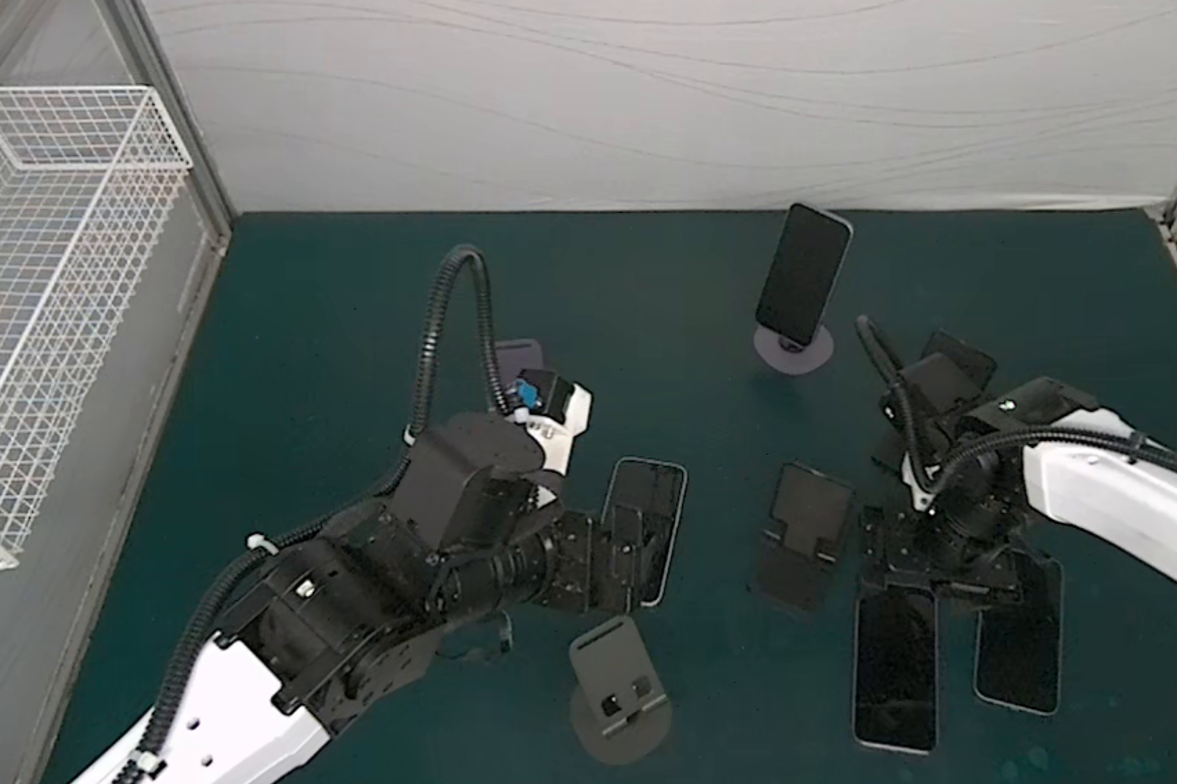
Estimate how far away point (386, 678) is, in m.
0.493
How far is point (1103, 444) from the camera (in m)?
0.590
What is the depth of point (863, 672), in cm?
87.7
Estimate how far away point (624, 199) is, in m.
1.275
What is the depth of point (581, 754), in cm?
84.0
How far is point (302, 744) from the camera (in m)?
0.476
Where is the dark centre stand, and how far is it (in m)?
(800, 546), 0.915 m
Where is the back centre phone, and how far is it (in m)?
(808, 259), 1.002 m
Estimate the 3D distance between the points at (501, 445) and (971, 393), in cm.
36.1
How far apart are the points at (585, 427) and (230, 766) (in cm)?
29.0
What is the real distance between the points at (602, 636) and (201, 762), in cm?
39.2
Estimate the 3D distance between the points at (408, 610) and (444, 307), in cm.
15.5
